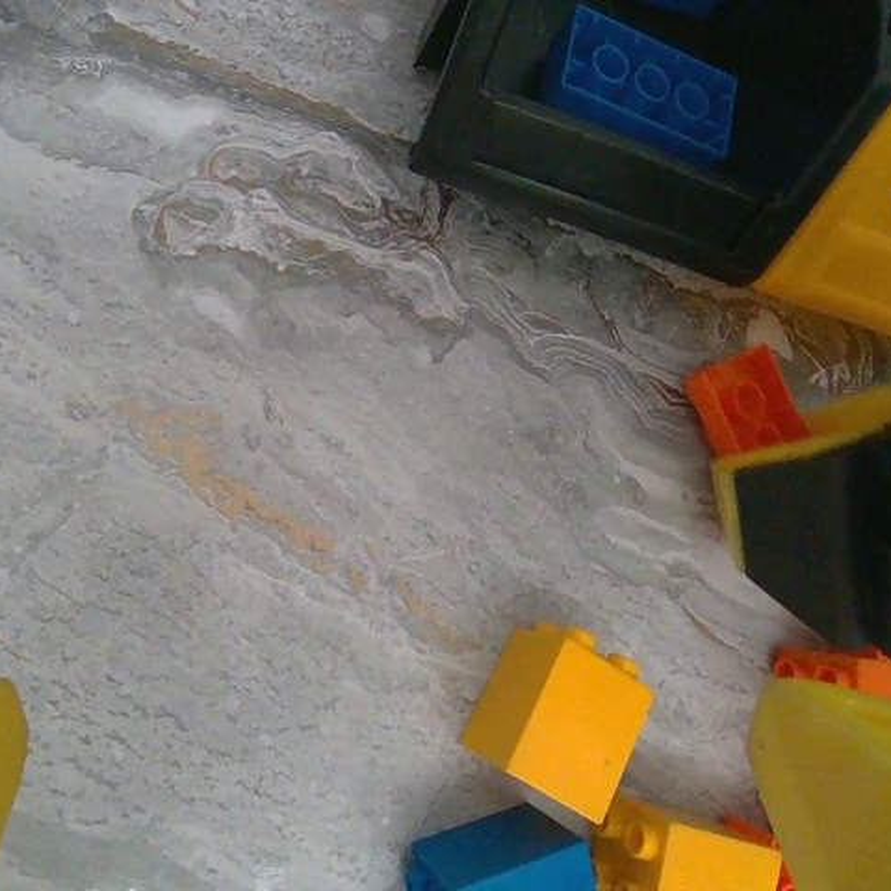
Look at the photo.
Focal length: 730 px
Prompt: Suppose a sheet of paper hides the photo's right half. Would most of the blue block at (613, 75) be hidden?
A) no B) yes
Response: B

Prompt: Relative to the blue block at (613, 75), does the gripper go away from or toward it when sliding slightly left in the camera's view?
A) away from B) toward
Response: A

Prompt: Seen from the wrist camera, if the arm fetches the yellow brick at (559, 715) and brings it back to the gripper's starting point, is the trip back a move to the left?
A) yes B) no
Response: A

